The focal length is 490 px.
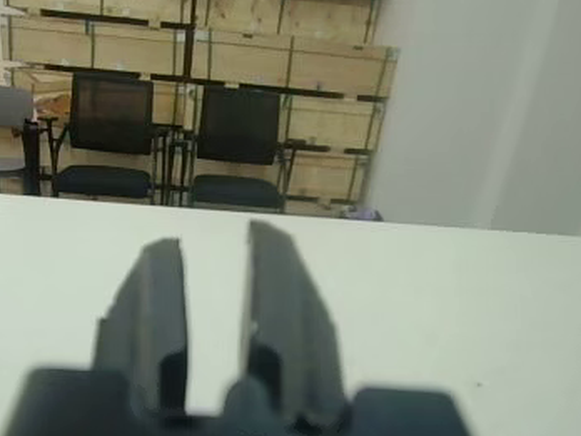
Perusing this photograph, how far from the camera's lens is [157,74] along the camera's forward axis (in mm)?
2563

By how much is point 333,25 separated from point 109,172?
1380 millimetres

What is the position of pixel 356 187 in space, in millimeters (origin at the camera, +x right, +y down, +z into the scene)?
(342, -152, 2764)

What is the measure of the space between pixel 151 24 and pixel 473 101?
1.606 meters

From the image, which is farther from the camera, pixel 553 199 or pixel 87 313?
pixel 553 199

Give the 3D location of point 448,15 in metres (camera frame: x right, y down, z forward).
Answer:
(0.698, -0.904, 2.546)

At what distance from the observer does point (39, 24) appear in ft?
7.865

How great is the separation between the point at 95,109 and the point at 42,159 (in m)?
0.336

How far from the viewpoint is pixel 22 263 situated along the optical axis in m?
0.395

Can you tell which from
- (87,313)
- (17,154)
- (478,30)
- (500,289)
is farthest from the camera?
(478,30)

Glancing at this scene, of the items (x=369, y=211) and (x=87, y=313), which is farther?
(x=369, y=211)

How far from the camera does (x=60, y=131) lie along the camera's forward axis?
2.162 m

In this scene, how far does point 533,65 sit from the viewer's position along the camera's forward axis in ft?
8.476

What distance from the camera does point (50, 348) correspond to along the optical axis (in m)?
0.275

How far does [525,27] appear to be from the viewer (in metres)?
2.546

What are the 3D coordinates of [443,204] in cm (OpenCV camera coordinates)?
(77.3, -5.6, 274.0)

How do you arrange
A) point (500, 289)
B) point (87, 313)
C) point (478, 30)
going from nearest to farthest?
point (87, 313) → point (500, 289) → point (478, 30)

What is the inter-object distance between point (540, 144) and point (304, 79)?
1.166 m

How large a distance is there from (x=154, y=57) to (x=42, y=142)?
795mm

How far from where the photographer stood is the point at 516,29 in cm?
254.9

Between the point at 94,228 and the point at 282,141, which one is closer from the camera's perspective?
the point at 94,228

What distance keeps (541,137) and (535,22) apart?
51.2 cm

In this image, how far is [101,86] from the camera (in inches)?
86.97
